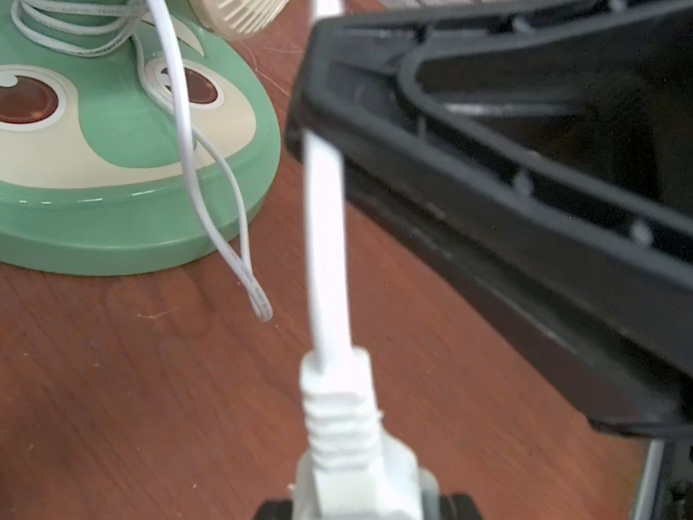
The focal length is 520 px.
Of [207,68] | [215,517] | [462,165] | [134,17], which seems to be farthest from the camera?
[207,68]

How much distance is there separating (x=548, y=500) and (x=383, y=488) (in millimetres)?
250

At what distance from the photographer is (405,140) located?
0.078 m

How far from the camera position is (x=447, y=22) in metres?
0.086

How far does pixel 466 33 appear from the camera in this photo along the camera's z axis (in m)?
0.088

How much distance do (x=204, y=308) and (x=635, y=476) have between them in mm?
286

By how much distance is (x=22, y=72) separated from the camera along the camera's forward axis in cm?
24.7

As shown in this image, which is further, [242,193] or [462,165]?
[242,193]

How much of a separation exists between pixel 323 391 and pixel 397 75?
0.157 ft

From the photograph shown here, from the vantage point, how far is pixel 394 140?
7.8cm

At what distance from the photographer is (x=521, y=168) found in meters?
0.077

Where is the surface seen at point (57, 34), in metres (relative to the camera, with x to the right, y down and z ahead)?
(-0.143, -0.106, 0.256)

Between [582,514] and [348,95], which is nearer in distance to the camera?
[348,95]

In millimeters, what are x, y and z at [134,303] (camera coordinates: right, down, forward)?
(-95, 17, 241)

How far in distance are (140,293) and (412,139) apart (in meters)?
0.198

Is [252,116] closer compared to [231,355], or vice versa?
[231,355]

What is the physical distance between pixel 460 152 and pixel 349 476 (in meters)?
0.050

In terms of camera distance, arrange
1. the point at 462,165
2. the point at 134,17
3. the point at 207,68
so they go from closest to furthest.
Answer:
the point at 462,165
the point at 134,17
the point at 207,68

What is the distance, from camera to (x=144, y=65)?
10.99 inches

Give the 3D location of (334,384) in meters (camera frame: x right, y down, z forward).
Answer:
(-0.002, 0.017, 0.080)

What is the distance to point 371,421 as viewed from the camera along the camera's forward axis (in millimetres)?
81

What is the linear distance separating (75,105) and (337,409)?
0.231 metres

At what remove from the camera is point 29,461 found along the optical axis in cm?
19.6
